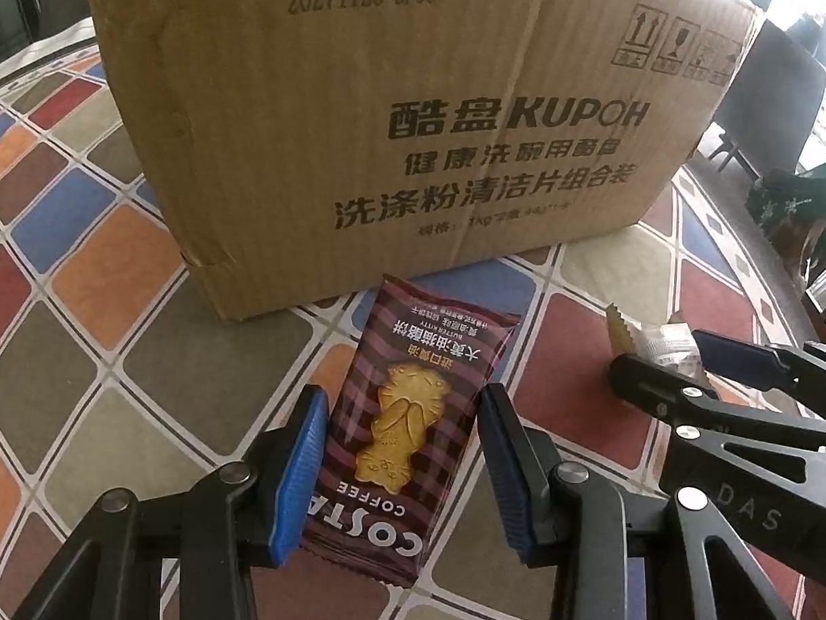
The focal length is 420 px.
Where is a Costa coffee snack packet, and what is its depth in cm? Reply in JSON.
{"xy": [427, 353], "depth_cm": 12.2}
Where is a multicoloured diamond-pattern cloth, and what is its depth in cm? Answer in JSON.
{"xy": [47, 359], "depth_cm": 14.6}
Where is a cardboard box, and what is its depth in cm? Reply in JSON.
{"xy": [356, 83], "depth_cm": 9.0}
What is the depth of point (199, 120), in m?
0.08
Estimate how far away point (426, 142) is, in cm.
11.4
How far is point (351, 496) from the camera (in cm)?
10.5
